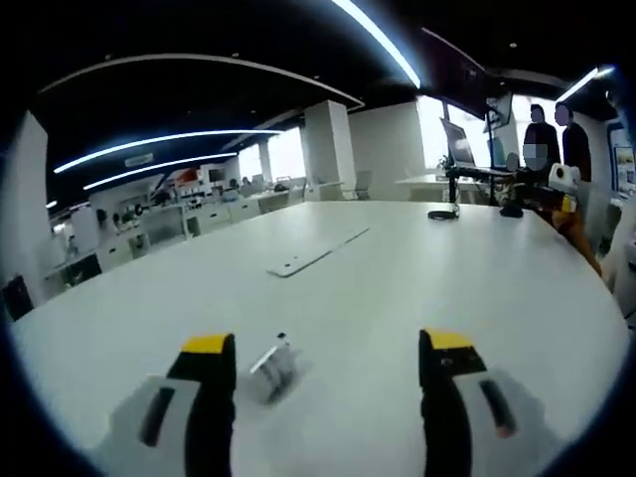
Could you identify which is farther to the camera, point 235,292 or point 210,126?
point 210,126

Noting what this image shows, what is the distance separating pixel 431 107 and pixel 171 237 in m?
5.254

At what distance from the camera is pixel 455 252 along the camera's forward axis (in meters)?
0.324

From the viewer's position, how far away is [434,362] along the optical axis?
0.066 m

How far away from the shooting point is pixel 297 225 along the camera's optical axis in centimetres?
68.5

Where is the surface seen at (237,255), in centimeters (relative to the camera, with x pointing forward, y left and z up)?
(46.3, 20.2, -4.3)

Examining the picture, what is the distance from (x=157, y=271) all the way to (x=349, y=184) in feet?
14.526

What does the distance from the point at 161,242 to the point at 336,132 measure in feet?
12.674

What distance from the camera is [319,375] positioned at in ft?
0.484

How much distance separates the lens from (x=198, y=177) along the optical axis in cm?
549.3

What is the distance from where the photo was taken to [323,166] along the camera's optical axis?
4.363 meters

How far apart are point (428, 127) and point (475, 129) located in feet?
3.686

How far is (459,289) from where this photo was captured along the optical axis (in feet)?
0.732

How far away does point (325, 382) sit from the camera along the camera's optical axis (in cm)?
14.0

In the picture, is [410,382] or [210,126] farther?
[210,126]

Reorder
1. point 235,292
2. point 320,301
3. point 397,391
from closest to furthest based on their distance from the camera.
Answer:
point 397,391, point 320,301, point 235,292

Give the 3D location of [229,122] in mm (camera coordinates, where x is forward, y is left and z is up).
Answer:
(4125, 2252, 2764)
